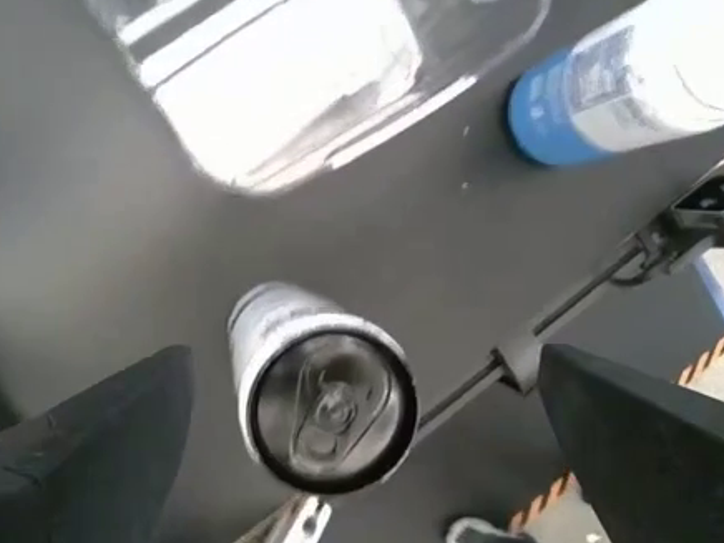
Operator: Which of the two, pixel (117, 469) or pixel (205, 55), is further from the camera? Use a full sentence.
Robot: Checking pixel (117, 469) against pixel (205, 55), the farther from the camera turns out to be pixel (205, 55).
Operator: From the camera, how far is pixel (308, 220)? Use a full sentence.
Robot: The distance from the camera to pixel (308, 220) is 322 millimeters.
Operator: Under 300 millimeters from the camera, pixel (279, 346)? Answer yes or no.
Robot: yes
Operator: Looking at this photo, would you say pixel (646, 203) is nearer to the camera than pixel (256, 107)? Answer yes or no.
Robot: no
